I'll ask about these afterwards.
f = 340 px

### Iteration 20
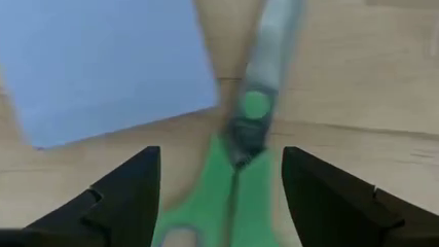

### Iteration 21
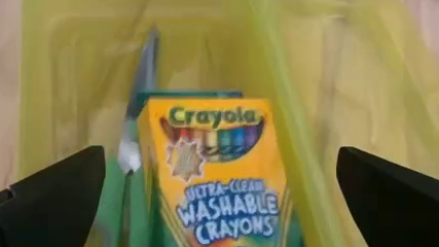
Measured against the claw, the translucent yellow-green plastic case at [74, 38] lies left.
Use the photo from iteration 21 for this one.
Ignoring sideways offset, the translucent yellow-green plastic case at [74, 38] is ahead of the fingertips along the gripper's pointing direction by 124 mm.
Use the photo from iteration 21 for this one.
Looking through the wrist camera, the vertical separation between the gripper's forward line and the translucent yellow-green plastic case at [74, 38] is 18 mm up.
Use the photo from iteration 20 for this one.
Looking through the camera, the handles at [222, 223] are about 133 mm away.
